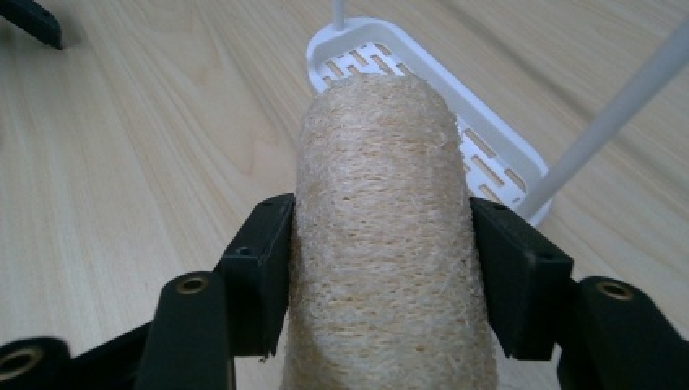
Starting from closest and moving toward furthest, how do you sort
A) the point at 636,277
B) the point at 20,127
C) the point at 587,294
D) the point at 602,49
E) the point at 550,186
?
the point at 587,294 → the point at 550,186 → the point at 636,277 → the point at 20,127 → the point at 602,49

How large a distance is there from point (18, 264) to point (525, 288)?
21.6cm

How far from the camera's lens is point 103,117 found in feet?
0.691

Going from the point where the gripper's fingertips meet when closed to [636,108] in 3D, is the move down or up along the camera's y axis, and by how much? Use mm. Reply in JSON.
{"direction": "up", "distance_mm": 33}

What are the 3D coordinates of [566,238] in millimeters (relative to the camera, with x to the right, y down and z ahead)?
(108, 20, 169)

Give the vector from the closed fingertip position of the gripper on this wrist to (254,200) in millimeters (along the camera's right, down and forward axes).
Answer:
(-55, -6, 69)

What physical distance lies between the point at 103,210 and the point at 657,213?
0.923ft

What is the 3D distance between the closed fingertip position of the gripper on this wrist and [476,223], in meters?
0.035

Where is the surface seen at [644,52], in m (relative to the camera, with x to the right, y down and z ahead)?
(0.199, -0.095, 0.231)

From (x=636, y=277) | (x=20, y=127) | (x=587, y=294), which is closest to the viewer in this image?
(x=587, y=294)

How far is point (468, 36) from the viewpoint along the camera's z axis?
24.2cm

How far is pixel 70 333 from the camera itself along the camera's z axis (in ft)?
0.497

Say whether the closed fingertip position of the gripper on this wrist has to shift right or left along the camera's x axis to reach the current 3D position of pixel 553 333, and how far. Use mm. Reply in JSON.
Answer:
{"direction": "right", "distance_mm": 33}

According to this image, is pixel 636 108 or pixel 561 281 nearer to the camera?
pixel 561 281

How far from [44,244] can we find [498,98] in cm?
25.9

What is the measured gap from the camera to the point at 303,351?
0.228ft

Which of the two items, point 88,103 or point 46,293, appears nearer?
point 46,293

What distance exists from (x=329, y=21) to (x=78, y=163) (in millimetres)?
181

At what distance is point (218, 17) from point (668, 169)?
11.64 inches

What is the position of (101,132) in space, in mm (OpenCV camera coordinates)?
(-142, -37, 205)

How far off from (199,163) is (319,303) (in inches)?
5.86

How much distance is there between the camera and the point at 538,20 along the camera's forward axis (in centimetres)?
24.9

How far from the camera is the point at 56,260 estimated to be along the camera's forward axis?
0.168 metres

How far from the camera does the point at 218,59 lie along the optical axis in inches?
9.13

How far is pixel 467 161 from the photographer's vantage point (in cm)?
18.9

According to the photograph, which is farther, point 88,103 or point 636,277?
point 88,103

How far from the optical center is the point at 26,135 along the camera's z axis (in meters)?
0.206
